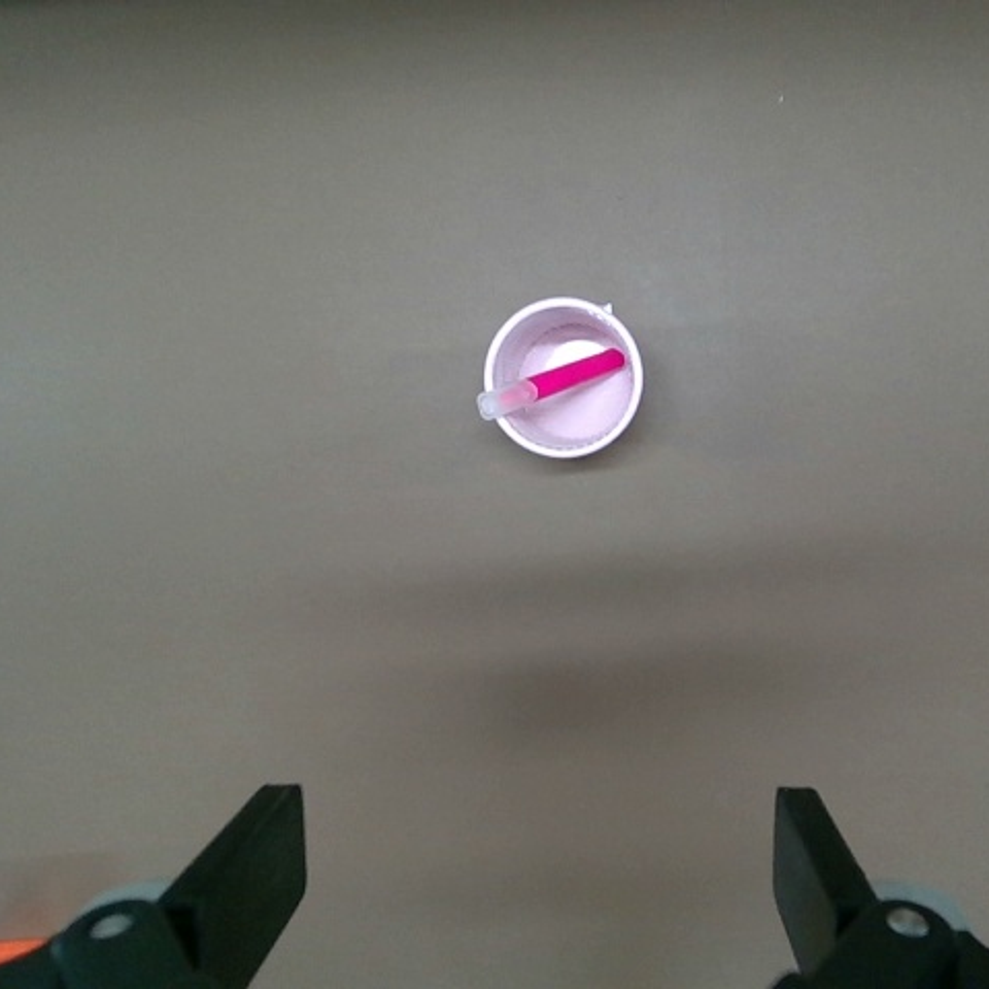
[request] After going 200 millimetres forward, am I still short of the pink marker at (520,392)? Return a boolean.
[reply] True
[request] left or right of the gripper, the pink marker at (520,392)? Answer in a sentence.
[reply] Measured against the claw, the pink marker at (520,392) lies left.
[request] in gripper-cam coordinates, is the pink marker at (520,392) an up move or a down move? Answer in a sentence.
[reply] From the wrist cam's viewpoint, getting the tool on the pink marker at (520,392) means going up.
